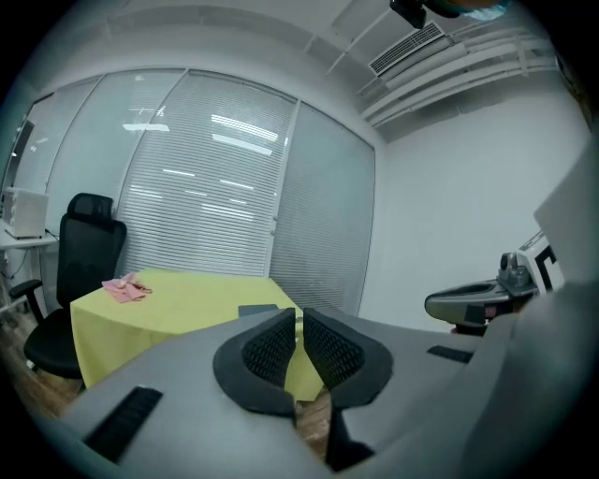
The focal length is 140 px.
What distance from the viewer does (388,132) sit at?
1588 millimetres

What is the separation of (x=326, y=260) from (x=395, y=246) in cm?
82.8

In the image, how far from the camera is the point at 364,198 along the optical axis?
1396 mm

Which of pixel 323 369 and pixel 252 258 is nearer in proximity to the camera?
pixel 323 369

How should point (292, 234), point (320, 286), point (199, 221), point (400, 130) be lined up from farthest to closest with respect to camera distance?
point (400, 130)
point (320, 286)
point (292, 234)
point (199, 221)

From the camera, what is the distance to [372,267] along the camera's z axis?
1439 mm

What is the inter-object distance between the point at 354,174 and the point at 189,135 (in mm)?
1450

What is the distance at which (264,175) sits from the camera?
0.92m

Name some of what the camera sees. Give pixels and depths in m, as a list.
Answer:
- notebook (258,308): 0.457 m

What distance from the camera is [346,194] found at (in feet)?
4.20

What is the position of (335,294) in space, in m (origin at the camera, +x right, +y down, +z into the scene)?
(0.326, 0.515, 1.244)

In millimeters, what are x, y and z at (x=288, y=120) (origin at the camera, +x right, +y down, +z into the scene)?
(-100, -1013, 989)

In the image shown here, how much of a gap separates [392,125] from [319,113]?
130.8 centimetres

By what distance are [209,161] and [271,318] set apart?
3.374 feet

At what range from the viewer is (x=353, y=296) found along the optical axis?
135.6 cm

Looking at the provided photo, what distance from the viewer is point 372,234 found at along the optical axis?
1.43 meters

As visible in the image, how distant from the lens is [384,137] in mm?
1612

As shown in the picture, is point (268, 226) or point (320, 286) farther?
point (320, 286)
